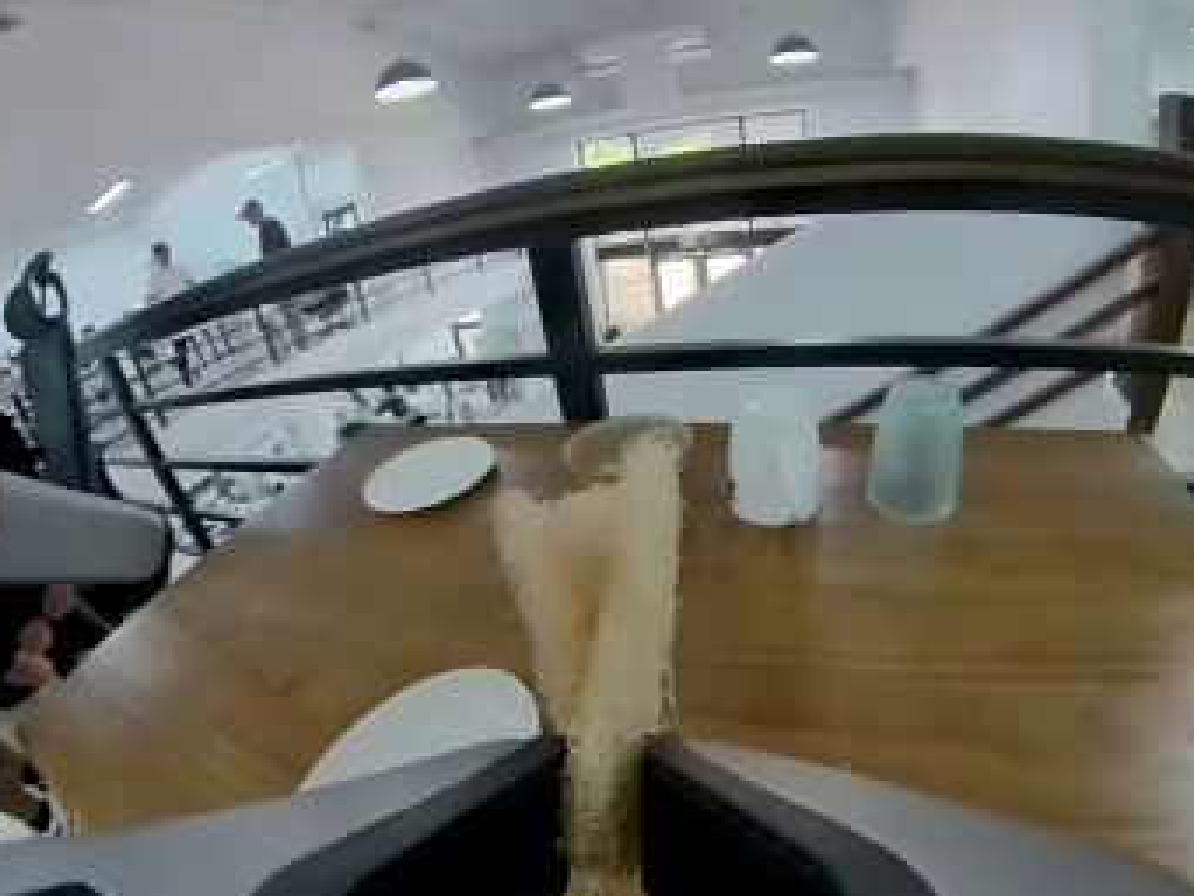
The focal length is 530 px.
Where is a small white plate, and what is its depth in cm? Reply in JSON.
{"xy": [428, 474], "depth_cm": 58.1}
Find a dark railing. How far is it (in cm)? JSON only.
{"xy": [1059, 183], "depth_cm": 40.1}
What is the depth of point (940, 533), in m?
0.37
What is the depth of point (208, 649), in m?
0.39
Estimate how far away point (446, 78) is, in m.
3.87
